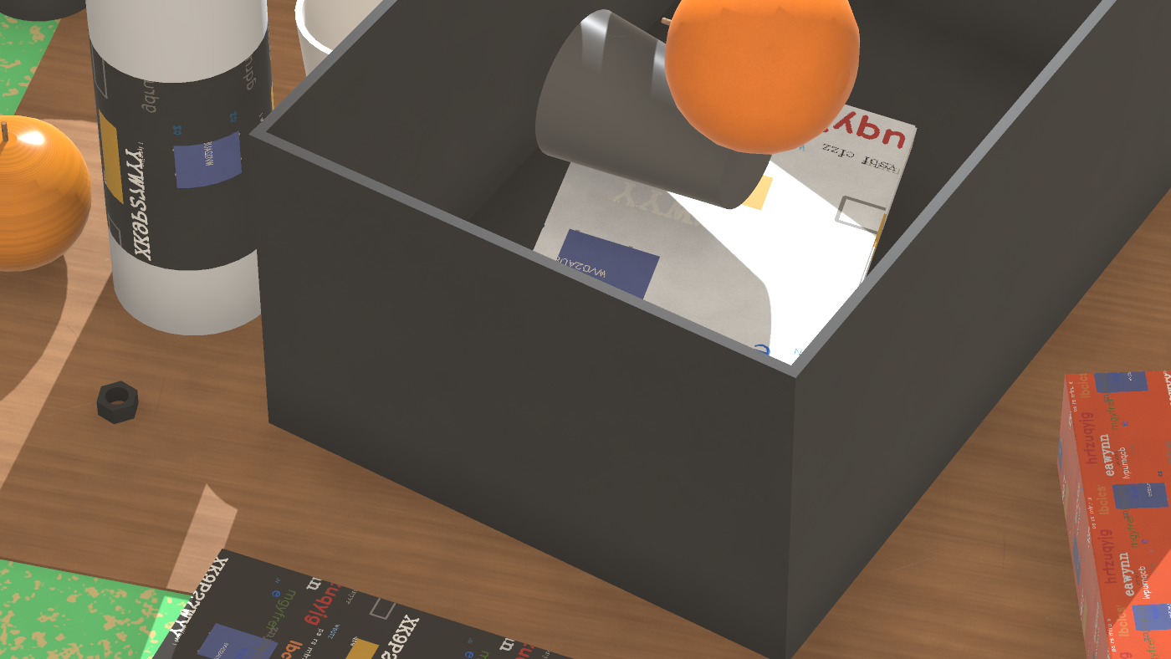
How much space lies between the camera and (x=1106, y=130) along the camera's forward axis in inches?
85.57

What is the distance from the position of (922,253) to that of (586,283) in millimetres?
139

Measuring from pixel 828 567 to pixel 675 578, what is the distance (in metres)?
0.06

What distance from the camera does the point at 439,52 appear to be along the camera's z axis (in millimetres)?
2174

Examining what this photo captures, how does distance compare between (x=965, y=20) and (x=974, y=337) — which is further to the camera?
(x=965, y=20)

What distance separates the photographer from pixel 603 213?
2.19m

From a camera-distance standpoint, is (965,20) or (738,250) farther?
(965,20)

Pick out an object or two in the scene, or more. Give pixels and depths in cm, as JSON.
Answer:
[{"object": "cup", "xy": [633, 117], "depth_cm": 215.5}]

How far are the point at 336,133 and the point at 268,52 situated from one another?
0.06 meters

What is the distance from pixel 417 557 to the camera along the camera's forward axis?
212.7cm

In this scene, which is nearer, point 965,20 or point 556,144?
point 556,144

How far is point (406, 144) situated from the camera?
85.90 inches

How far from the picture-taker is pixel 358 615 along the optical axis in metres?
2.08

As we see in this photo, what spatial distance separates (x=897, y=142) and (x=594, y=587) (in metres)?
0.27

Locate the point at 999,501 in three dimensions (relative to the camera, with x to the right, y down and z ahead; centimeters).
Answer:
(17.6, 7.3, 214.8)

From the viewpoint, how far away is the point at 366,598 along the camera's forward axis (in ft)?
6.85

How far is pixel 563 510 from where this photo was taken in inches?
82.76

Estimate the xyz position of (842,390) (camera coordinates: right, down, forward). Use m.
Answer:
(0.103, 0.025, 2.015)
